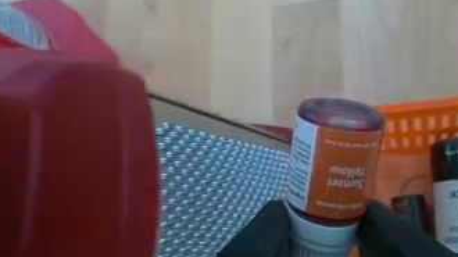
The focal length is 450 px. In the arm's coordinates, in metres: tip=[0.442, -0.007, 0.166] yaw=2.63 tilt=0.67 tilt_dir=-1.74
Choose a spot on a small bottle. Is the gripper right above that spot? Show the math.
Small bottle: at (337, 134)
Spot straight below the gripper: (322, 216)
Error right in the image ≈ 0.008 m
Error up in the image ≈ 0.012 m
Image right, in the arm's axes = (cos(yaw), sin(yaw)) = (cos(2.63), sin(2.63)) = (-0.872, 0.490)
Image up, in the arm's axes = (-sin(yaw), cos(yaw)) = (-0.490, -0.872)
Move = error right × image right + error up × image up = 0.008 × (-0.872, 0.490) + 0.012 × (-0.490, -0.872) = (-0.013, -0.007) m
New position = tip + move = (0.442, -0.007) + (-0.013, -0.007) = (0.429, -0.014) m
Distance to move = √((-0.013)² + (-0.007)²) = 0.015 m
Lined up (within 0.02 m)? 0.015 < 0.02, so yes
